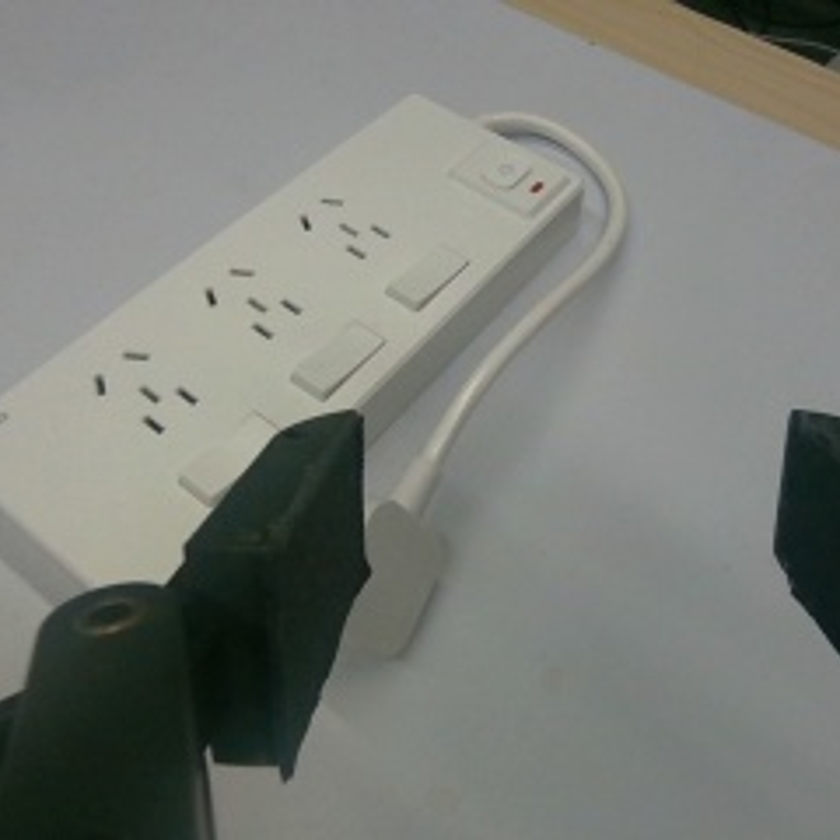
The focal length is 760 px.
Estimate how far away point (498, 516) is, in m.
0.240
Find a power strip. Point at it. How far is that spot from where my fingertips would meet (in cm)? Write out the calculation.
Where the fingertips would meet: pixel (563, 463), depth ≈ 11.2 cm
Power strip: pixel (327, 306), depth ≈ 25.0 cm
Ahead = object depth - fingertip depth = 25.0 - 11.2 = 13.8 cm
Right of the fingertips ≈ -6.7 cm
Down from the fingertips ≈ -4.4 cm
Straight-line distance = sqrt(ahead^2 + right^2 + down^2) = sqrt(13.8^2 + (-6.7)^2 + (-4.4)^2) = 16.0 cm
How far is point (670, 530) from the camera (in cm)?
24.1
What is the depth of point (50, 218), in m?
0.298
